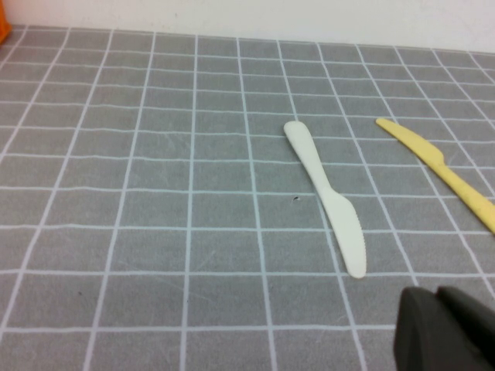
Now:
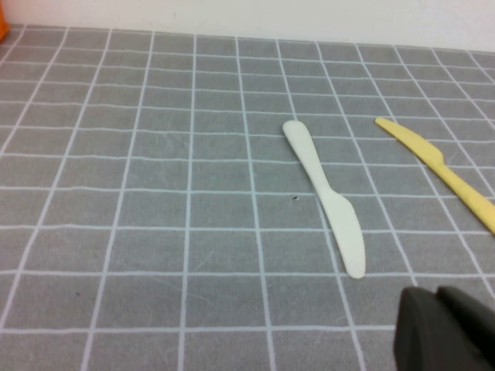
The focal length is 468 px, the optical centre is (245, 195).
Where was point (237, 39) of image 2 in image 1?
[238, 39]
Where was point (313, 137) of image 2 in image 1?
[314, 137]
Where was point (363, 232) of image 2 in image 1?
[364, 232]
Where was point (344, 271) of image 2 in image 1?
[345, 271]
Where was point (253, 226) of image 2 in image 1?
[254, 226]
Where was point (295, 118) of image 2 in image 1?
[296, 119]
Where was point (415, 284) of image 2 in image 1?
[416, 283]
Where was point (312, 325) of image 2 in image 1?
[313, 325]
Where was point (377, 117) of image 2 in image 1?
[377, 118]
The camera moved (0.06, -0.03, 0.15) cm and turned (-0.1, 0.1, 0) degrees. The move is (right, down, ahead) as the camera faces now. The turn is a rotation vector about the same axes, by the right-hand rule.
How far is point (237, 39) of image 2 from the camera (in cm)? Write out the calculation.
In image 1: (238, 39)
Lens distortion: small
Corrected for the turn = (238, 39) rotated by (0.1, -0.1, 0) degrees = (237, 38)
Disparity in y = 38 - 39 = -1 px, too small to triangulate
Estimated depth ≈ 55.7 cm
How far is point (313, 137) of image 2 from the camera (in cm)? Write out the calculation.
In image 1: (314, 137)
Lens distortion: small
Corrected for the turn = (314, 137) rotated by (0.1, -0.1, 0) degrees = (313, 136)
Disparity in y = 136 - 137 = -1 px, too small to triangulate
Estimated depth ≈ 42.3 cm
